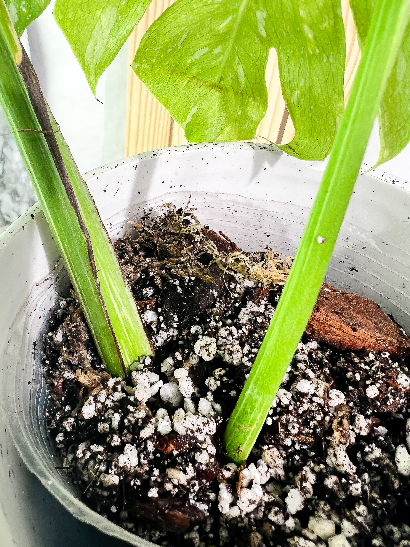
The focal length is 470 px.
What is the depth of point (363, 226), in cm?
18.3
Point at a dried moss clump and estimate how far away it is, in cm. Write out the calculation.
Location: (195, 251)
Edges: (121, 239), (288, 270)
Size in pixels = sqrt((288 - 121)**2 + (270 - 239)**2) = 170 px
True size ~ 6.6 cm
Distance from the camera = focal length * true size / size in pixels = 470 * 6.6 / 170 = 18.2 cm
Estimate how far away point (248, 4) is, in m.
0.15
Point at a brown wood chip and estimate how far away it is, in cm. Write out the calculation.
Location: (169, 514)
Edges: (131, 508), (204, 518)
Size in pixels = sqrt((204 - 131)**2 + (518 - 508)**2) = 74 px
True size ~ 2.0 cm
Distance from the camera = focal length * true size / size in pixels = 470 * 2.0 / 74 = 12.7 cm
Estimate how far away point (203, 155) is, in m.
0.17
